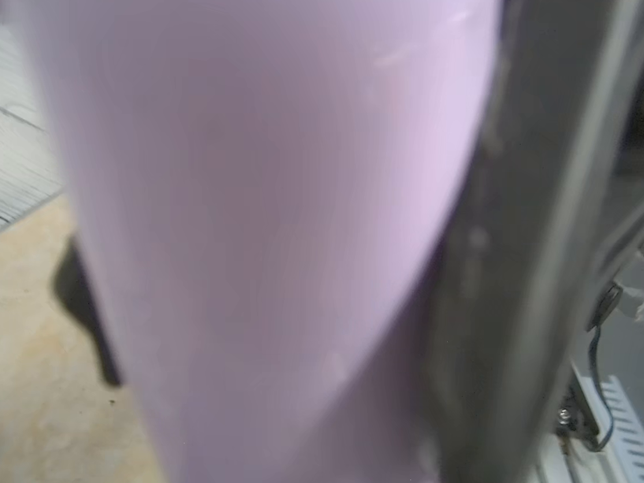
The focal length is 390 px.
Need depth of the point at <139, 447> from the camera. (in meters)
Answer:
0.330
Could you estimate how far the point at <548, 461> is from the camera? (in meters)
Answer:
0.364
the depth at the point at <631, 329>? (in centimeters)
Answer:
51.1
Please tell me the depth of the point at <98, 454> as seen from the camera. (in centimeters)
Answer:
32.3
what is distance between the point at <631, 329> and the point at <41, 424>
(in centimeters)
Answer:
66.5
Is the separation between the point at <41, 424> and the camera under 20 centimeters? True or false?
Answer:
False.
